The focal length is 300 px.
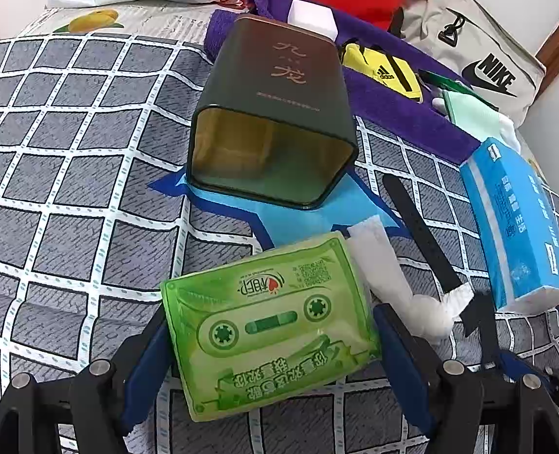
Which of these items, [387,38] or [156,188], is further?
[387,38]

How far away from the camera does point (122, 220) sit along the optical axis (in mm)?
137

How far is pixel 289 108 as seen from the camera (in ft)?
0.42

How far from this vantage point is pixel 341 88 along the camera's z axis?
155mm

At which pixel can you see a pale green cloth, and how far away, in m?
[473,114], 0.256 m

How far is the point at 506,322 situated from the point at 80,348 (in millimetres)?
287

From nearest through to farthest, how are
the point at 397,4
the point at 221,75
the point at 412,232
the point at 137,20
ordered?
1. the point at 221,75
2. the point at 412,232
3. the point at 137,20
4. the point at 397,4

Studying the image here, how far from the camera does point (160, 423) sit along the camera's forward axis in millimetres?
93

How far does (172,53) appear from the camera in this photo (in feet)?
0.66

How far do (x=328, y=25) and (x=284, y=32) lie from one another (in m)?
0.14

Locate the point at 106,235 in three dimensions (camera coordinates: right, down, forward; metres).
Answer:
(-0.085, 0.004, 0.130)

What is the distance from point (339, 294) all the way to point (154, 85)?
182 millimetres

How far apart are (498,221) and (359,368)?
0.667 ft

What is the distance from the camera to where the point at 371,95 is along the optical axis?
0.23 metres

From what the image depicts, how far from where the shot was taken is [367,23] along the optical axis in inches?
13.27

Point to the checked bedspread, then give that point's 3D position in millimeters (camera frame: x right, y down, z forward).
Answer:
(37, 182), at (-141, -26, 132)

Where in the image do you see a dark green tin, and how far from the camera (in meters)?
[276,124], 0.125 meters

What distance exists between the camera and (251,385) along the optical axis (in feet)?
0.29

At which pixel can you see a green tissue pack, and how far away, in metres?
(269, 329), 0.095 metres

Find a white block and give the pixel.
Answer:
(313, 18)

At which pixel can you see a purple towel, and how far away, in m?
(403, 104), 0.230 m

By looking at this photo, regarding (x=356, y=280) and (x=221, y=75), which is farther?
(x=221, y=75)

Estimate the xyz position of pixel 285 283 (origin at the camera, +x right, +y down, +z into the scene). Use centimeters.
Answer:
(0.2, 1.9, 10.2)
